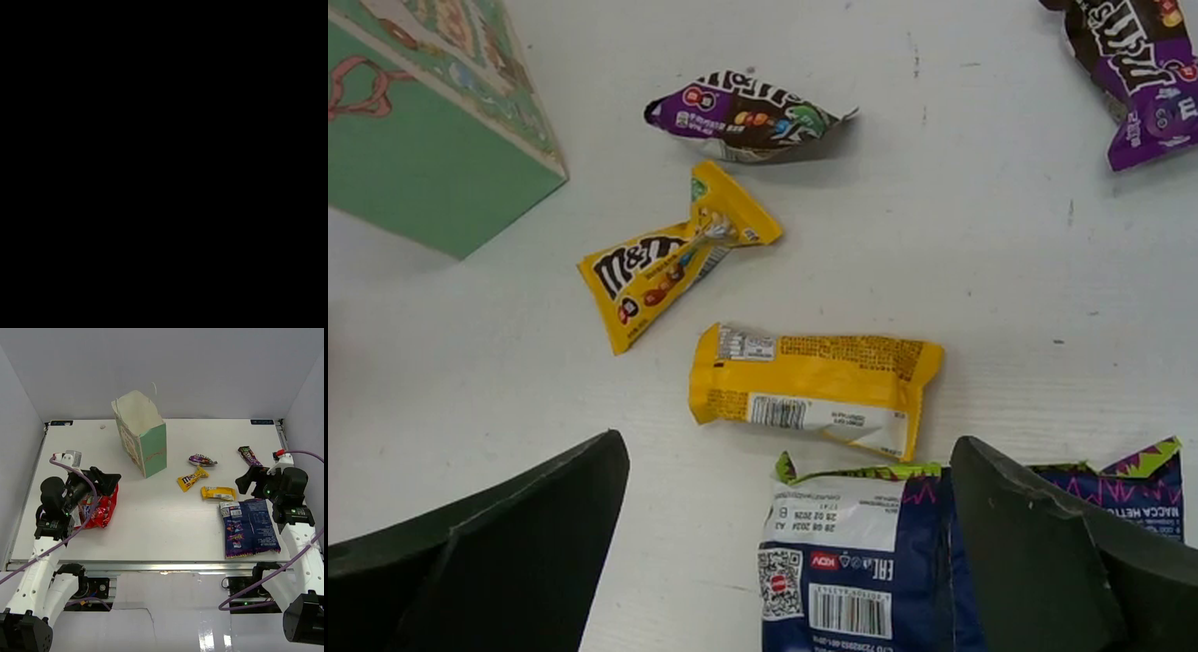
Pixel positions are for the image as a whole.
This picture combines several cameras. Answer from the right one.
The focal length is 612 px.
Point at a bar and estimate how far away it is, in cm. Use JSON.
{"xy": [1149, 71], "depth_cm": 29.2}
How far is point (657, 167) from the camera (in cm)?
41.1
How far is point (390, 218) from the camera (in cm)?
39.7
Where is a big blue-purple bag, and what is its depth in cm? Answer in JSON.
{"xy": [893, 624], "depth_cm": 24.6}
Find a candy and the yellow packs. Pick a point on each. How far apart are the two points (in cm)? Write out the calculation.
Candy: pixel (749, 117), depth ≈ 35.0 cm
Yellow packs: pixel (667, 264), depth ≈ 34.9 cm
Offset across the image ≈ 9.8 cm
Depth offset = 35.0 - 34.9 = 0.1 cm
Distance = sqrt(offset across the image^2 + depth offset^2) = sqrt(9.8^2 + 0.1^2) = 9.8 cm
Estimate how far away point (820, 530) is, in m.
0.268
